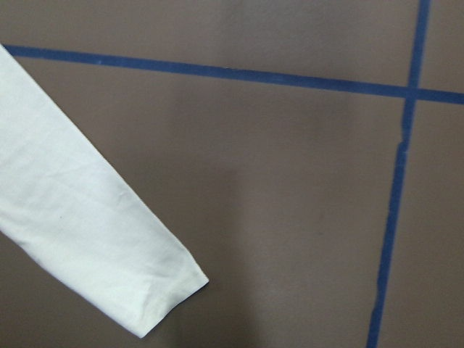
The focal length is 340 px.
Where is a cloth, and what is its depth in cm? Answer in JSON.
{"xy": [69, 210], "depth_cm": 32.8}
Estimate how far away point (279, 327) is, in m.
0.32
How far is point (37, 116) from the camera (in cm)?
32.3
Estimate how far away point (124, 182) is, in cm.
32.2
